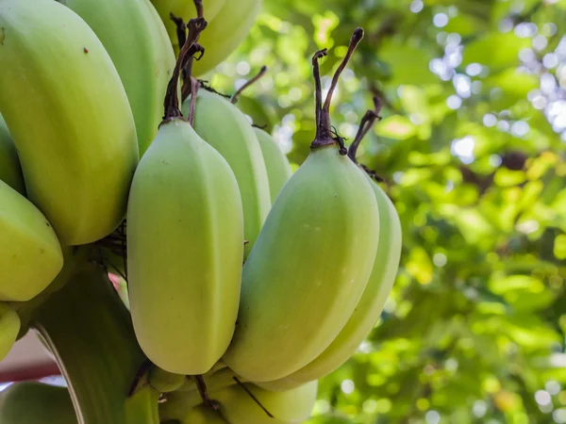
The span of the yellowish banana located at column 184, row 245 from edge to edge is 45 millimetres.
The span of the green banana located at column 306, row 257 from edge to edge is 48 millimetres.
The distance from the yellowish banana located at column 184, row 245 to the green banana located at column 306, row 257 is 49 millimetres.
Based on the photo, the length of the brown stem located at column 325, row 108 is estimated at 54 millimetres.
